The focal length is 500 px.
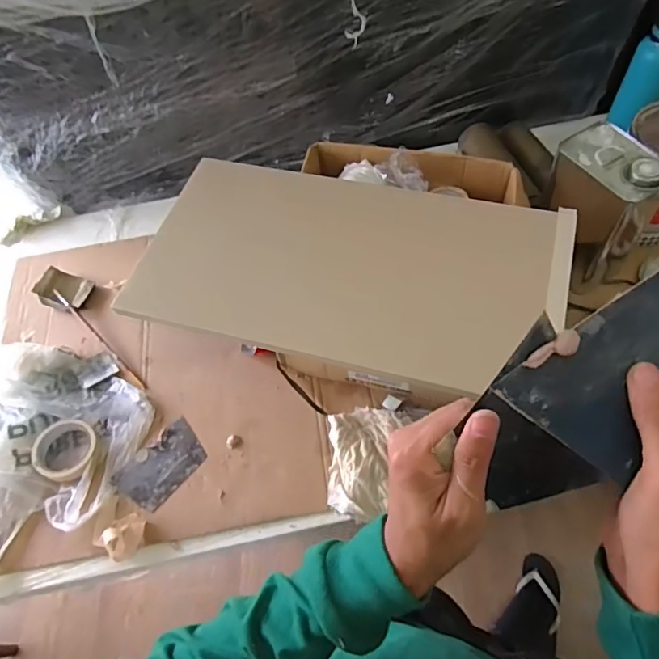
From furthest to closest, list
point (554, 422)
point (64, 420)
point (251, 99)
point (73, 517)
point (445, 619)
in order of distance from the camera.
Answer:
point (251, 99)
point (64, 420)
point (73, 517)
point (445, 619)
point (554, 422)

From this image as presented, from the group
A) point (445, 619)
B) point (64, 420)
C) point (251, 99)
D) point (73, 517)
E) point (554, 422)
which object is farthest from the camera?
point (251, 99)

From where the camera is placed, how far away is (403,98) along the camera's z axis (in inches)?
39.84

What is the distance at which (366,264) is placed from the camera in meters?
0.943

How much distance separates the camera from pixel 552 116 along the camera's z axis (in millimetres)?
1091

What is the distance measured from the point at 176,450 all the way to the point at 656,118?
1.011 meters

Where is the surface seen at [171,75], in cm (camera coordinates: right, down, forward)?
(-28.7, -46.5, 92.7)

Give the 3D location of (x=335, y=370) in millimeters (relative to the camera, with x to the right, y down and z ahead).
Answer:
(11, 69, 853)

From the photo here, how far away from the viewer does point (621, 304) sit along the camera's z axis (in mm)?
295

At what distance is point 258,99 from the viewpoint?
970 millimetres

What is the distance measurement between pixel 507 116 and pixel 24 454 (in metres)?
1.110

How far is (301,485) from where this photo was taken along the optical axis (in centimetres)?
81.1

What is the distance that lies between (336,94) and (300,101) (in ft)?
0.241

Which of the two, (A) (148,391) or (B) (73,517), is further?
(A) (148,391)

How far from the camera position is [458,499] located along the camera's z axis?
29.6 centimetres

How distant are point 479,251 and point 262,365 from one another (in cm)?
44.6

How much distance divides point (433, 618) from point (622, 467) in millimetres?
499

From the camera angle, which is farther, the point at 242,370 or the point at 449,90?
the point at 449,90

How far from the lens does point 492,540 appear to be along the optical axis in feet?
4.500

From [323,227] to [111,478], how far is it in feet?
1.786

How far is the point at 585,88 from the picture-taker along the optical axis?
1029 millimetres

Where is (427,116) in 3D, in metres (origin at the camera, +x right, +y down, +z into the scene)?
(0.211, -0.459, 1.061)

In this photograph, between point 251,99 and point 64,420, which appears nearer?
point 64,420
